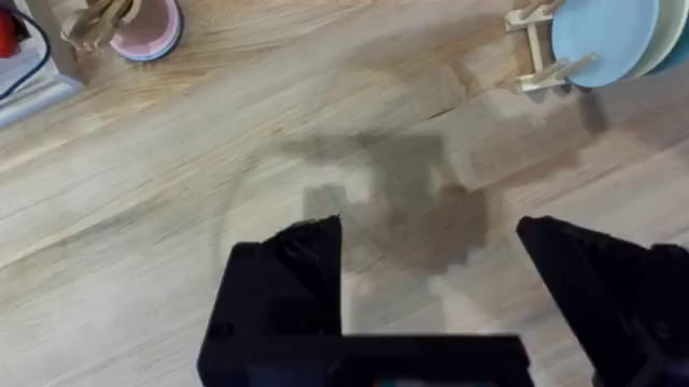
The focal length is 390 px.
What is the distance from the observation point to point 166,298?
1.383 feet

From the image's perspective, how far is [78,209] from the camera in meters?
0.42

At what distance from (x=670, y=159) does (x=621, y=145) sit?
5.4 centimetres

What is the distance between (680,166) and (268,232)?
0.45 meters

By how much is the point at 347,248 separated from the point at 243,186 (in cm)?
13.0

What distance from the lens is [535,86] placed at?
407mm

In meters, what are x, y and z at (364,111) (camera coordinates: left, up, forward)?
(-0.025, 0.093, 0.422)

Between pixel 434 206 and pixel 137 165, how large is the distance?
0.32 meters

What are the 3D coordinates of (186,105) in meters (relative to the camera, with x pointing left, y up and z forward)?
(0.167, 0.099, 0.422)

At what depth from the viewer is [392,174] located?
1.385 ft

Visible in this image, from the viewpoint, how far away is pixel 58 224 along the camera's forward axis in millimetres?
422

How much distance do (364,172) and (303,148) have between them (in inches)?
2.79

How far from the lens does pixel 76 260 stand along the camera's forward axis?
422 millimetres

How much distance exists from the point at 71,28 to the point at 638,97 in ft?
1.80

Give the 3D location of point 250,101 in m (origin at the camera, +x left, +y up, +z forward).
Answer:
(0.098, 0.103, 0.422)

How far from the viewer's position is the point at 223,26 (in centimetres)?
42.3

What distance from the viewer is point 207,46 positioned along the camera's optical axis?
0.42 m

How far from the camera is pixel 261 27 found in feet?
1.39
